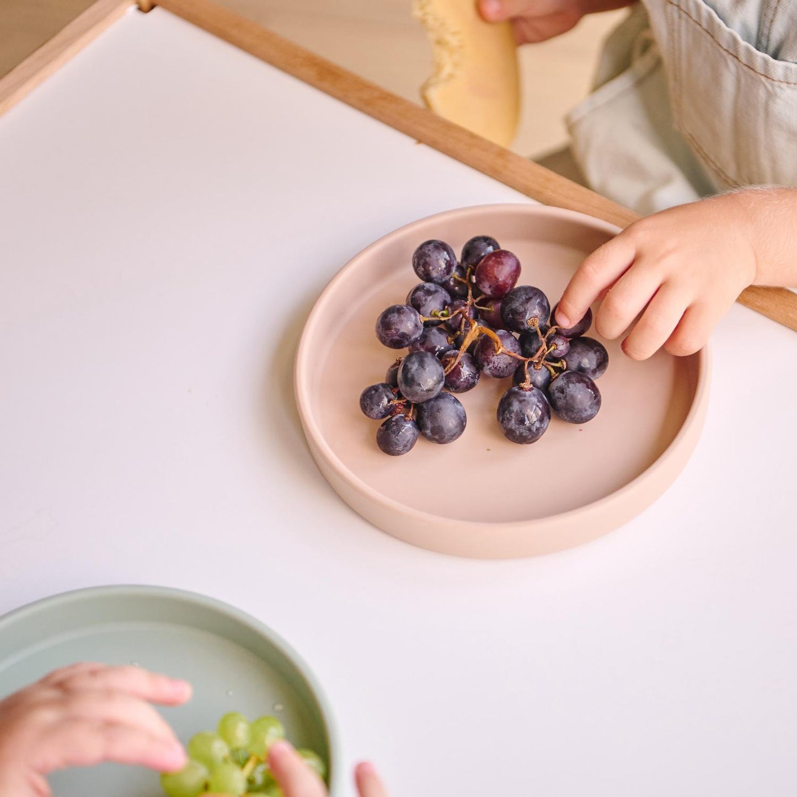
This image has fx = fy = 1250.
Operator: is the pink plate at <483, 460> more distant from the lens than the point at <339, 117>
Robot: no
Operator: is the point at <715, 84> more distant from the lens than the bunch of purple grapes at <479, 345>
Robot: yes
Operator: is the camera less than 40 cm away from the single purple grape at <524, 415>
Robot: no
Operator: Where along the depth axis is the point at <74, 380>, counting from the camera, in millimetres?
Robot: It's 611 mm away.
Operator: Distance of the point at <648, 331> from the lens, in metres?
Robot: The point at <648, 331> sits about 0.569 m away.
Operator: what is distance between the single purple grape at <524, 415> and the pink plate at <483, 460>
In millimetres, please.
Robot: It comes to 30 mm.
